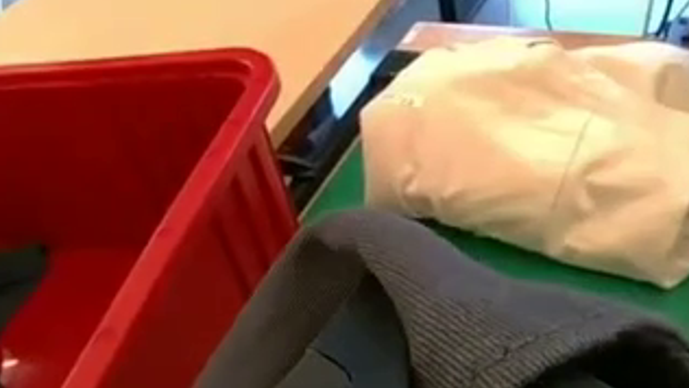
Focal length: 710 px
[INFO] the spot at (267,3) depth value: 40.8 inches
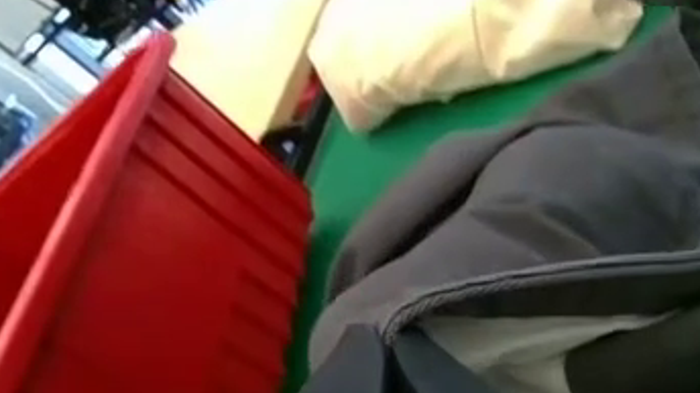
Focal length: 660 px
[INFO] the spot at (68,345) depth value: 13.8 inches
